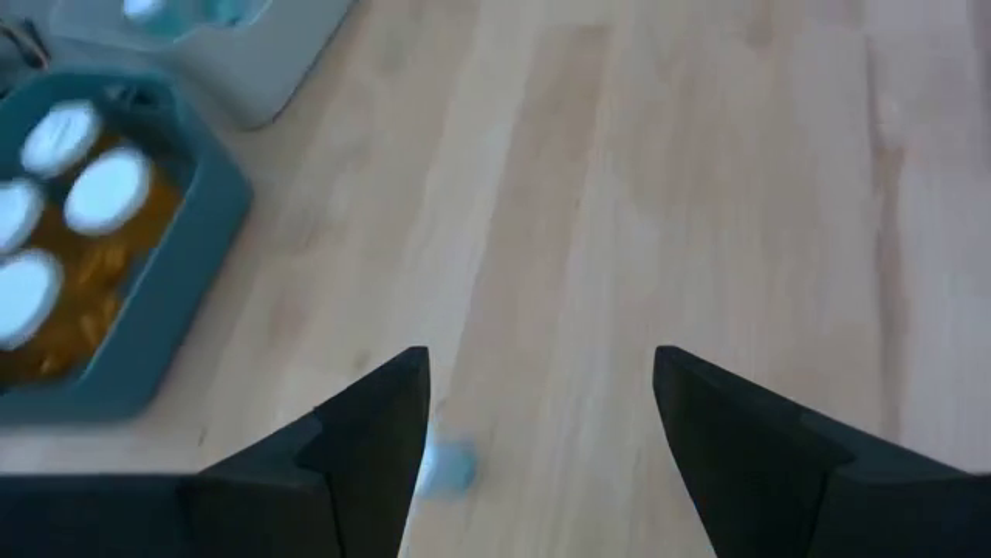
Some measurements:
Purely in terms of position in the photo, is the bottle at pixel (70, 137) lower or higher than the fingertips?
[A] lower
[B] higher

[B]

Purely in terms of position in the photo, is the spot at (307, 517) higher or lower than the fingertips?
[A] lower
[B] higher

[A]

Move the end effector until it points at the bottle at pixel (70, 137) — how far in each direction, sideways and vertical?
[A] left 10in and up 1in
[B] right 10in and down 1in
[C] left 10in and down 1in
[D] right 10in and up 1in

[A]

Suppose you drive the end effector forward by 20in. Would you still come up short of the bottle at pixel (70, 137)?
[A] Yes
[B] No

[B]

